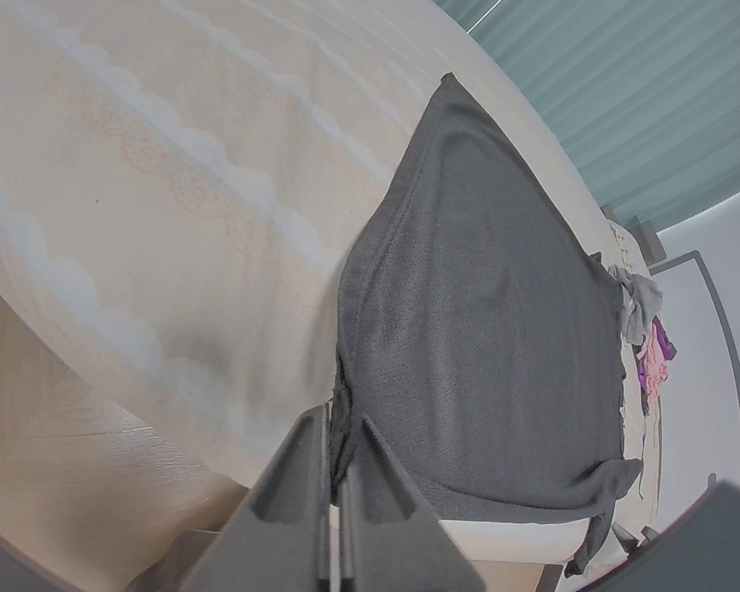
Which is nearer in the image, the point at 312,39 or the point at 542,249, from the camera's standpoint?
the point at 312,39

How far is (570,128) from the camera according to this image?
4.010 feet

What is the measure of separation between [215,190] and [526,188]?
0.355 metres

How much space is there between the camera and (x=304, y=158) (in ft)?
0.429

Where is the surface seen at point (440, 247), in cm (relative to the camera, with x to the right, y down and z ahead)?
(4.4, -3.0, 17.4)

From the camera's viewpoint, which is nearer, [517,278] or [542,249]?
[517,278]

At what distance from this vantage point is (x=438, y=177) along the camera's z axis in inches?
7.82

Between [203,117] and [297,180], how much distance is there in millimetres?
55

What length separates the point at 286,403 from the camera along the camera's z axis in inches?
3.88

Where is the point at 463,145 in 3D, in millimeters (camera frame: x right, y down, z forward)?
(93, -143, 246)

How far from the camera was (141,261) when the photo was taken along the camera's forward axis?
77mm

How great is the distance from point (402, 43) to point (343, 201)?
1.062 feet

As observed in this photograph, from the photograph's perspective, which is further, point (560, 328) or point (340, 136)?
point (560, 328)

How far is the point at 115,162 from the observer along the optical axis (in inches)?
2.91

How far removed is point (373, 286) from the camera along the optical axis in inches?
5.27

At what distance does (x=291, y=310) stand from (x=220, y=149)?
78mm

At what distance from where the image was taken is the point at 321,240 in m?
0.125

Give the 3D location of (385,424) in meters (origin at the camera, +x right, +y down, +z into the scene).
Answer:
(0.007, 0.057, 0.120)

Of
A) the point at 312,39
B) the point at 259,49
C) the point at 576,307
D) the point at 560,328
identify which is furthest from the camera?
the point at 576,307

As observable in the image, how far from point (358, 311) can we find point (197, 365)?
6.9 cm

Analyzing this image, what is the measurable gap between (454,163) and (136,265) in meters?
0.236

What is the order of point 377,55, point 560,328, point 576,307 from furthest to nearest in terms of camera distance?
1. point 576,307
2. point 560,328
3. point 377,55

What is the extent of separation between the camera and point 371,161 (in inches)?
6.47
